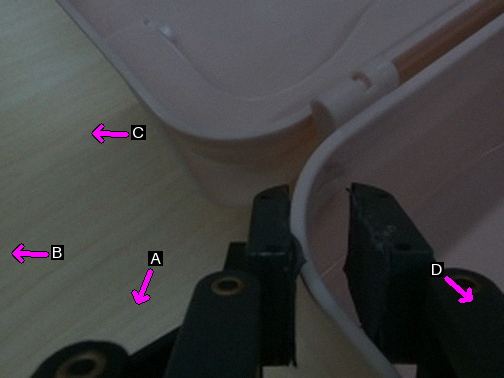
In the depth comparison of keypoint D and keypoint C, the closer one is keypoint D.
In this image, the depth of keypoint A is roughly 8 inches.
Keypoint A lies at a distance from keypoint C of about 4 inches.
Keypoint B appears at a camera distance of 9 inches.
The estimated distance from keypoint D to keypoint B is 9 inches.
